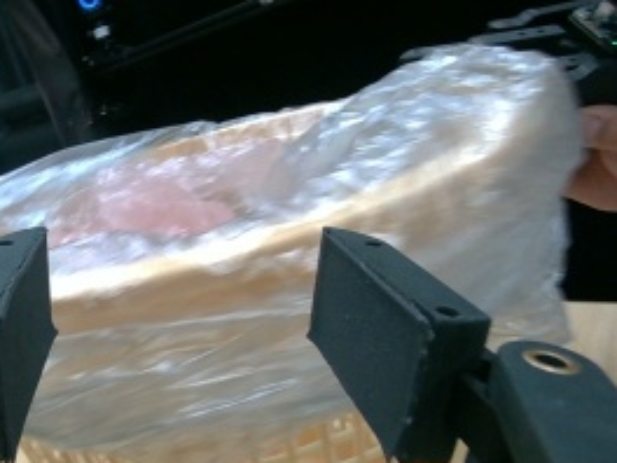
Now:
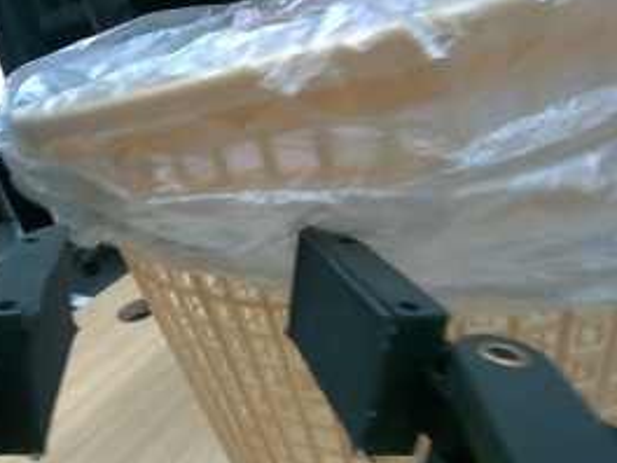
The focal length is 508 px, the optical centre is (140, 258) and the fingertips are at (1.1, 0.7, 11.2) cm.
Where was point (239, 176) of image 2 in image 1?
[57, 305]
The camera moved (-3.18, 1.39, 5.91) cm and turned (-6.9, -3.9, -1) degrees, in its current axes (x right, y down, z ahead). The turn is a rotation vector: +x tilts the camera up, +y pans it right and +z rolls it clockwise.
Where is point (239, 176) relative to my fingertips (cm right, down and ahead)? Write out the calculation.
In image 1: (57, 305)
Lens distortion: small
Without the rotation = (57, 305) rotated by (6.9, 3.9, 1) degrees = (92, 242)
Disparity in x = 92 - 239 = -147 px
Pixels from centre = 92 - 140 = -48 px
Depth = (focal length * move right - pixels from centre * move ahead) / disparity = (508 * (-3.18) - (-48) * 5.91) / (-147) = (-1615.44 - (-283.68)) / (-147) = -1331.76 / (-147) = 9.1 cm
Right of the camera = (x - centre x) * depth / focal length = (239 - 140) * 9.1 / 508 = 1.8 cm
Down from the camera = (y - centre y) * depth / focal length = (176 - 258) * 9.1 / 508 = -1.5 cm
From the fingertips = (right, down, depth) - fingertips = (1.8, -1.5, 9.1) - (1.1, 0.7, 11.2) = (0.7, -2.2, -2.1) cm
Would closing now pinch that exact spot? no
